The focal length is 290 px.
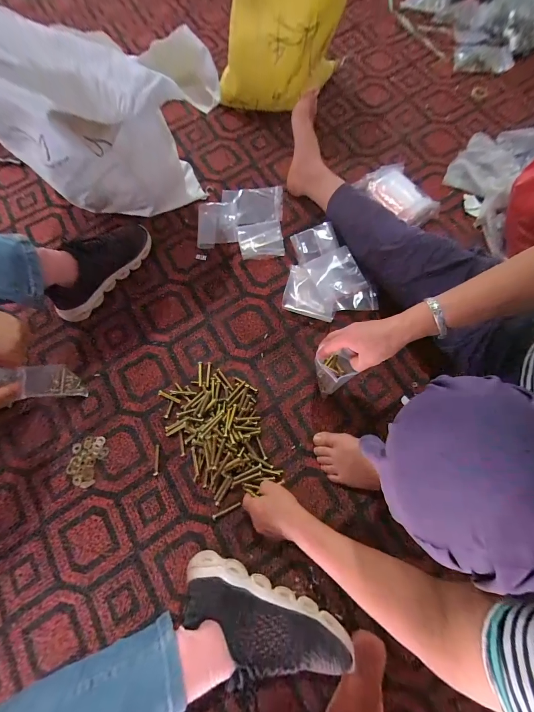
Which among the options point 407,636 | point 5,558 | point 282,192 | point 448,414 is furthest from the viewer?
point 282,192

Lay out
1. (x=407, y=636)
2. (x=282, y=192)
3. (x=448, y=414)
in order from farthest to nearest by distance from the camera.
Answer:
(x=282, y=192), (x=407, y=636), (x=448, y=414)

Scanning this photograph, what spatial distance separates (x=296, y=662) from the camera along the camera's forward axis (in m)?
0.374

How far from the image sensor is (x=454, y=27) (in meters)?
0.892

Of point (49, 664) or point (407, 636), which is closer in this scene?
point (407, 636)

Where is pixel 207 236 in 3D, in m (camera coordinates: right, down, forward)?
(-0.138, -0.275, 0.661)

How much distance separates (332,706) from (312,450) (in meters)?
0.346

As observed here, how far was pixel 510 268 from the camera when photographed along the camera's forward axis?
336mm

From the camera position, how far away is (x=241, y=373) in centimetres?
57.8

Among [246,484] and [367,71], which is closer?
[246,484]

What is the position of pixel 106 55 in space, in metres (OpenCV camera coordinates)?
(-0.193, -0.360, 0.344)

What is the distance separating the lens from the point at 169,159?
2.026 ft

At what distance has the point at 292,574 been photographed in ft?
1.562

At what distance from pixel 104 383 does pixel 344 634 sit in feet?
1.871

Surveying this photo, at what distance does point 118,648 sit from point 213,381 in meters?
0.401

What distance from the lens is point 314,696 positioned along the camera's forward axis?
0.436m

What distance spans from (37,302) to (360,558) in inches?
25.82

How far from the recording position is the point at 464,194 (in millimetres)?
683

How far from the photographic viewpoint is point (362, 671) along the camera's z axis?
42.1 cm

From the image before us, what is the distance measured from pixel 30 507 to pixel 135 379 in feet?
0.937

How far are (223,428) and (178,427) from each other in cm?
8.8

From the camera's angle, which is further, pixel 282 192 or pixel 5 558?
pixel 282 192

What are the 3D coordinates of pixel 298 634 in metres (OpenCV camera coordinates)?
(0.042, 0.375, 0.387)
